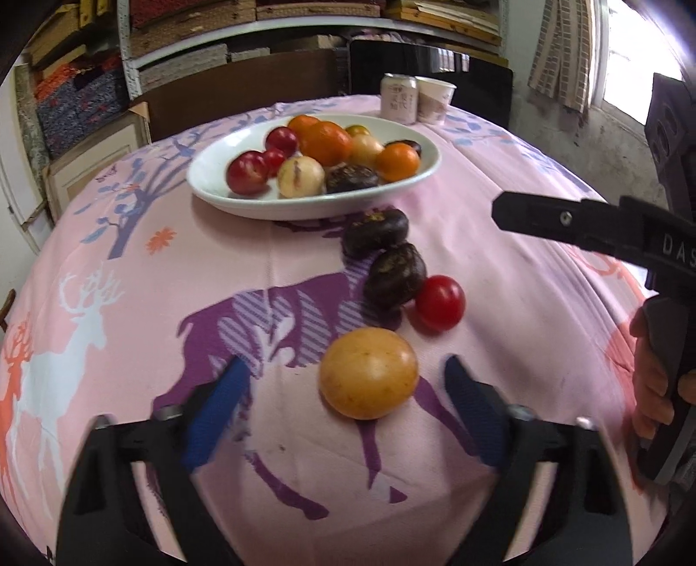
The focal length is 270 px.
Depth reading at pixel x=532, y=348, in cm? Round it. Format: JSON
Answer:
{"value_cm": 13}
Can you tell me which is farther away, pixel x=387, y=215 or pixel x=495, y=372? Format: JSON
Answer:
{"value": "pixel x=387, y=215"}
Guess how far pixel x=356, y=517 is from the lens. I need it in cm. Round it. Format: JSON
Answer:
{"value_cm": 8}
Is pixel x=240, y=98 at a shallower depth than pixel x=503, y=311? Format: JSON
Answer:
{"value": false}
